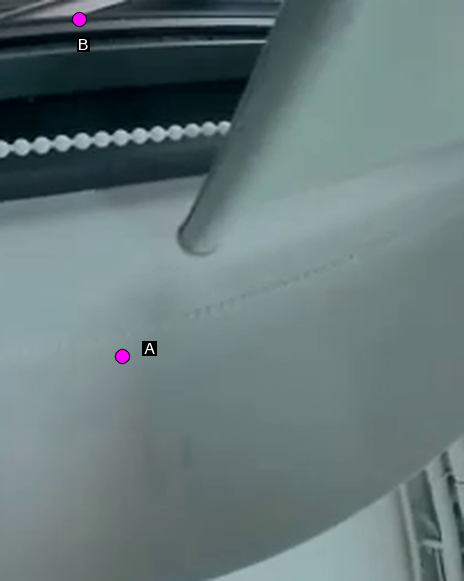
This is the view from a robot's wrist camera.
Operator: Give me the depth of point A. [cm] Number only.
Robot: 18.0
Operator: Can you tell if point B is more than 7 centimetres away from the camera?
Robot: yep
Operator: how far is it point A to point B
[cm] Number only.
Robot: 17.9
